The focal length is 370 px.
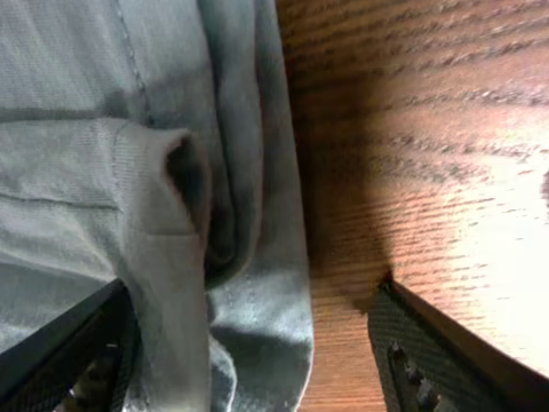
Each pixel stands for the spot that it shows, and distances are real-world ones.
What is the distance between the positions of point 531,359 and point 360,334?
4.2 centimetres

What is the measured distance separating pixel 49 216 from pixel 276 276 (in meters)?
0.057

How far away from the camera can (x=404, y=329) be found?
84 mm

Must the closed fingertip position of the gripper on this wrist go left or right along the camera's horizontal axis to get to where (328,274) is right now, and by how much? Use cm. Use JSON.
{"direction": "right", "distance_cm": 1.9}

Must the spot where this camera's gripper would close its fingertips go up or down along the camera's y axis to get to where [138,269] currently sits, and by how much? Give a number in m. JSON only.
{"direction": "up", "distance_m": 0.020}

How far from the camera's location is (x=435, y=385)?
0.258ft

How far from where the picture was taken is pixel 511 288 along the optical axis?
0.289 ft

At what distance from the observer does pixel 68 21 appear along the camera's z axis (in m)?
0.073

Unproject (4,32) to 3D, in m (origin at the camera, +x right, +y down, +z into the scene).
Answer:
(-0.058, -0.037, 0.075)

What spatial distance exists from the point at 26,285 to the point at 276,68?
9.0 cm

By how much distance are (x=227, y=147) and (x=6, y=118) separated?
0.175ft

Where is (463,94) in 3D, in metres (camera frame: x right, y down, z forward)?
(0.035, -0.021, 0.070)

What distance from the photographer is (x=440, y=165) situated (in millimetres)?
77

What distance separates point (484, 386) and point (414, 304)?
2.4 cm

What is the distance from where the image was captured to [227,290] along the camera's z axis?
0.313 feet

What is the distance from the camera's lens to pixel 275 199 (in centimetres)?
8.3

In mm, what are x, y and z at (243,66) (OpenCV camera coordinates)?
(-6, -27, 72)

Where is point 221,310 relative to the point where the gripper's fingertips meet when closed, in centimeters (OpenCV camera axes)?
(-0.9, -0.7, 0.4)

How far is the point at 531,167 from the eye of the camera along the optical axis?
0.075 m

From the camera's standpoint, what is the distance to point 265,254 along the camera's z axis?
89 millimetres

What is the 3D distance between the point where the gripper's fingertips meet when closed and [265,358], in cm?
1.4

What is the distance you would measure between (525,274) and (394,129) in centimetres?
4.6
